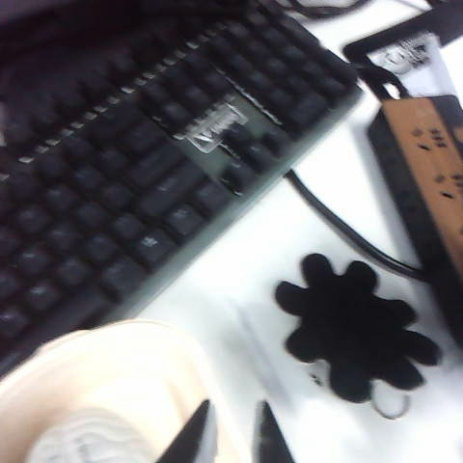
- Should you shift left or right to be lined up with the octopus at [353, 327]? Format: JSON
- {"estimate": "right"}
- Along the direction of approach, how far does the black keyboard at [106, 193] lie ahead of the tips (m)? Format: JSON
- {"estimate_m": 0.174}
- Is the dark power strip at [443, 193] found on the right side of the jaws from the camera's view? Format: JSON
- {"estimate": true}
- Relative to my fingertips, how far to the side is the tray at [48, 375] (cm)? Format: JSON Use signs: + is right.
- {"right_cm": -10.5}
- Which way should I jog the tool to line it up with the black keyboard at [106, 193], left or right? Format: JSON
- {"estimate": "left"}
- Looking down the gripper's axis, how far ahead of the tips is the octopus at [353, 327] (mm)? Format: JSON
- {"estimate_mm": 120}
